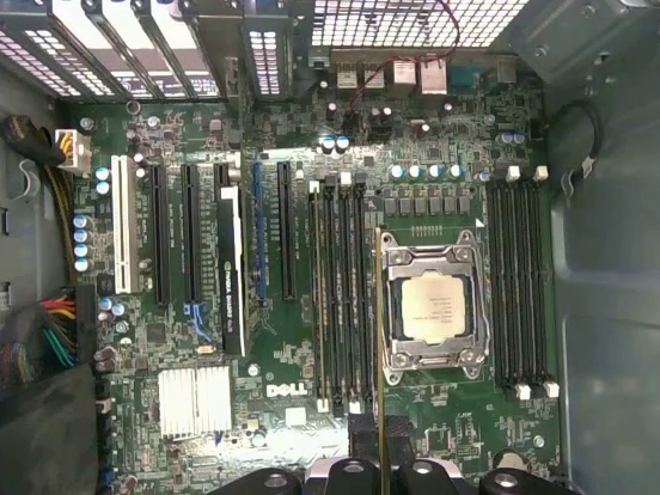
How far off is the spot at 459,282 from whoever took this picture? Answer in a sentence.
The spot at 459,282 lies at roughly 31.8 cm from the camera.
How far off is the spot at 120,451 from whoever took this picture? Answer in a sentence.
The spot at 120,451 lies at roughly 30.5 cm from the camera.
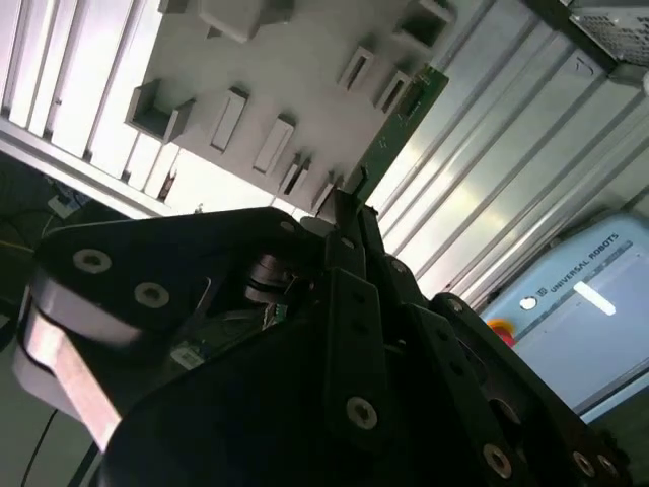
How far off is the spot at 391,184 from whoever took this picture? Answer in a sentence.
The spot at 391,184 lies at roughly 39.3 cm from the camera.
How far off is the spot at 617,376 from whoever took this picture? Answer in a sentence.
The spot at 617,376 lies at roughly 46.9 cm from the camera.
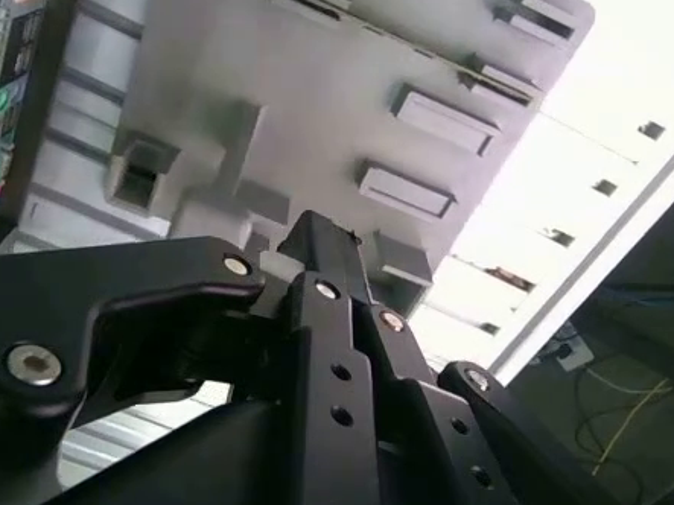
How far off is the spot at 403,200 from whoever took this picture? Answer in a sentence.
The spot at 403,200 lies at roughly 36.2 cm from the camera.
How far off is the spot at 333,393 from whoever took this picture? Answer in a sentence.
The spot at 333,393 lies at roughly 9.0 cm from the camera.
